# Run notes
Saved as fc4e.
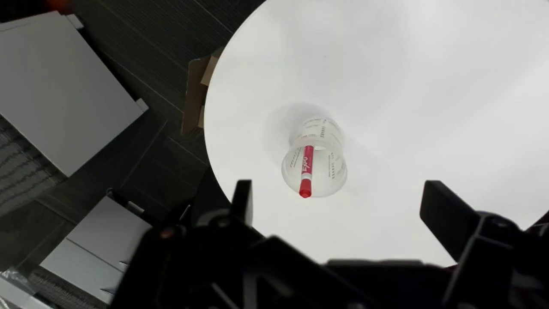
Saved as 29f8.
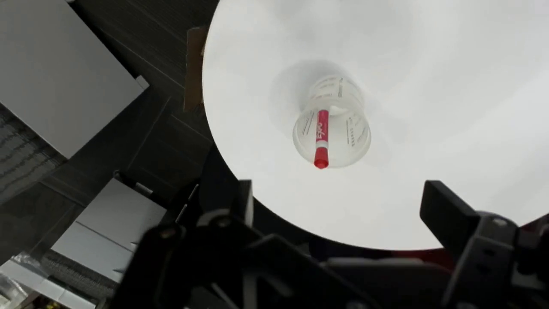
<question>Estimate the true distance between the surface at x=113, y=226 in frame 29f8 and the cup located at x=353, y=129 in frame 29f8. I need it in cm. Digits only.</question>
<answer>143.1</answer>
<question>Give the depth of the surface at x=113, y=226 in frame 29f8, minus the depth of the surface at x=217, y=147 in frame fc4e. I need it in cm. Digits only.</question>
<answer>91.3</answer>
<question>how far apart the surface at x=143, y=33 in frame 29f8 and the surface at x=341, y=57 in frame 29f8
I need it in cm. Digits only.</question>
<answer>97.9</answer>
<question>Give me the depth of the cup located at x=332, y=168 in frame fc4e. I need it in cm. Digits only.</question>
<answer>45.3</answer>
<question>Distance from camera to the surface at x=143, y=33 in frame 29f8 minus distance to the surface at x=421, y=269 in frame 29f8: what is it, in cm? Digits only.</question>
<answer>105.8</answer>
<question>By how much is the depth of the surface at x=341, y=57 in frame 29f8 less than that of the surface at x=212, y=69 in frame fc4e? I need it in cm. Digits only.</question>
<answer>60.8</answer>
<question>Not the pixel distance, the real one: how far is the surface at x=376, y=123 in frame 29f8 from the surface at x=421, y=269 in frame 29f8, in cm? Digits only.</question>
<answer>40.8</answer>
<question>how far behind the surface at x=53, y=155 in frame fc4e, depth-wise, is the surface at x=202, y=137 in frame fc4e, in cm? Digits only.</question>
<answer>47.2</answer>
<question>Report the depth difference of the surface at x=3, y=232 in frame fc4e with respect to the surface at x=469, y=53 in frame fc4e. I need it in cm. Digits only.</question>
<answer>163.8</answer>
